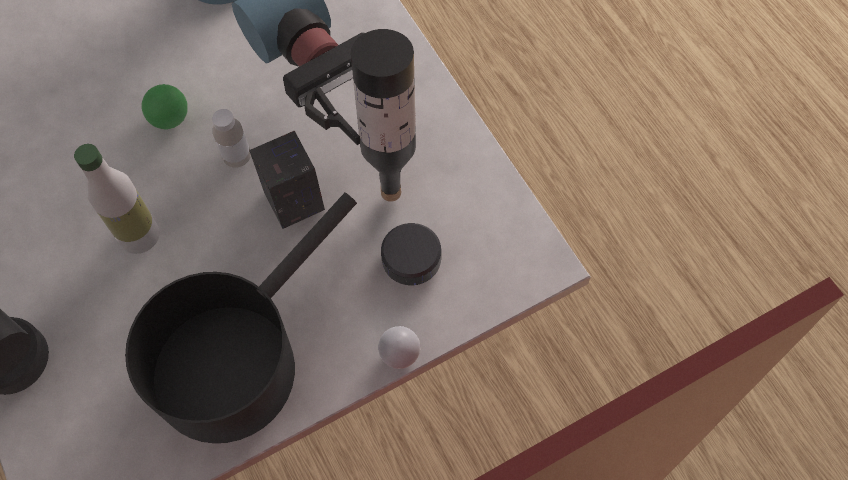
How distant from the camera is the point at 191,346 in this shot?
1332 mm

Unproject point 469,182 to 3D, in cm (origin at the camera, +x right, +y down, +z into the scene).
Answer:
(6.8, -8.5, 144.0)

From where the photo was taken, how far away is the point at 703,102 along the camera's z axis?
88.10 inches

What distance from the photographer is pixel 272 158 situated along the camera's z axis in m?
1.321

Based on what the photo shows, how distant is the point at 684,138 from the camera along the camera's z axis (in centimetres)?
219.7

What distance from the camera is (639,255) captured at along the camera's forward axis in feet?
6.805

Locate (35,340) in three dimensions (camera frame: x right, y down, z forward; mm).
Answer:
(-524, 136, 1308)

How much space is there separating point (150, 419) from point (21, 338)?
19.5cm

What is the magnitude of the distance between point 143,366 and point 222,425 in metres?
0.153

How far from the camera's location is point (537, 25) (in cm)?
234.1

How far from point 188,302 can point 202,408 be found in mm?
143

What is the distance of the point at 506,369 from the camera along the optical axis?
1.970m

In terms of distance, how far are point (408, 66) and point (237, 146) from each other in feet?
1.208

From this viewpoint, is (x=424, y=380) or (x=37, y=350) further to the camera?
(x=424, y=380)

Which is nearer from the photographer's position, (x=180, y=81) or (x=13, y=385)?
(x=13, y=385)

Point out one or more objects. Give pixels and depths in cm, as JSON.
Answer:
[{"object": "box", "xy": [288, 179], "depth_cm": 130.7}, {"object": "bottle", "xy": [385, 104], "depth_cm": 118.7}]

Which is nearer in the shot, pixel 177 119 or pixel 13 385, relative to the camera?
pixel 13 385

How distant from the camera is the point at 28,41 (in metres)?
1.567
